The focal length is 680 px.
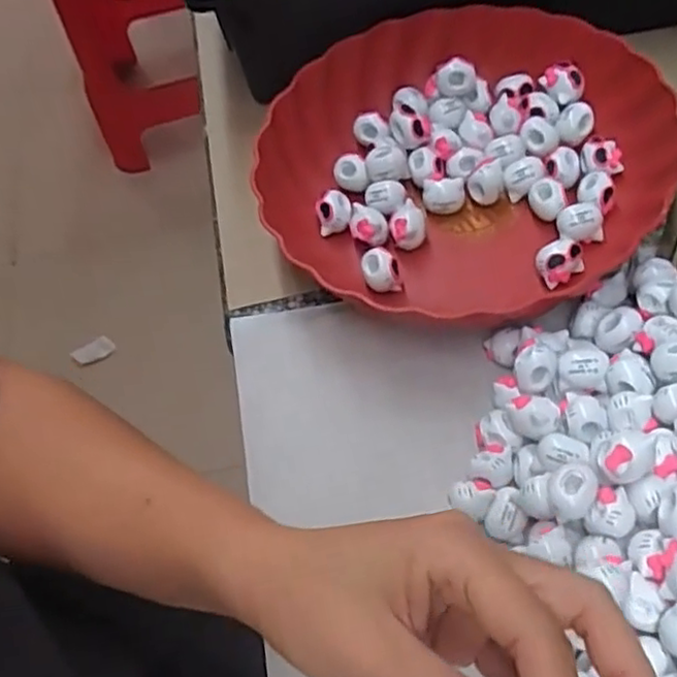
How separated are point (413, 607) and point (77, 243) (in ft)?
5.725

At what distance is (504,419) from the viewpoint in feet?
1.118

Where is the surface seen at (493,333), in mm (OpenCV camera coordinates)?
(87, -2, 377)

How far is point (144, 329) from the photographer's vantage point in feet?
5.910

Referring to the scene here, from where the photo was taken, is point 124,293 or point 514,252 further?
point 124,293

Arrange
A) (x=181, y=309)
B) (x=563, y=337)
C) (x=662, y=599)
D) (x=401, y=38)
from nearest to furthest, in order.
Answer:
1. (x=662, y=599)
2. (x=563, y=337)
3. (x=401, y=38)
4. (x=181, y=309)

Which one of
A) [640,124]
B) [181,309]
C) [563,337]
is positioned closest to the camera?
[563,337]

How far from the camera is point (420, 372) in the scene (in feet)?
1.298

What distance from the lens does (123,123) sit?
1.683 m

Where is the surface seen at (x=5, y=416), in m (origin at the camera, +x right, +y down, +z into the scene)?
(-0.144, 0.036, 0.314)

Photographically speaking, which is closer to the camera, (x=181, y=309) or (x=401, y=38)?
(x=401, y=38)

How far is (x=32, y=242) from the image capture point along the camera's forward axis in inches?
71.24

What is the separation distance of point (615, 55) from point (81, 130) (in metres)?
1.541

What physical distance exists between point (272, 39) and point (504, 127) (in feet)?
0.630

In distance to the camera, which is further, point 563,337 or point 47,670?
point 563,337

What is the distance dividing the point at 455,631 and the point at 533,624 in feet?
0.168

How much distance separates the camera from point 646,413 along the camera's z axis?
0.309m

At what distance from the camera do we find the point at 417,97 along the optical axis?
481mm

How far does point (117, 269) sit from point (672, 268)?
62.51 inches

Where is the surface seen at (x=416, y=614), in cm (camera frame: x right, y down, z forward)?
(2.2, 7.9, 18.5)

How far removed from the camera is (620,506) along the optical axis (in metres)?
0.279

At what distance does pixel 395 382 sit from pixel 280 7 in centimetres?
26.2

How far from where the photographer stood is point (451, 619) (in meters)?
0.209
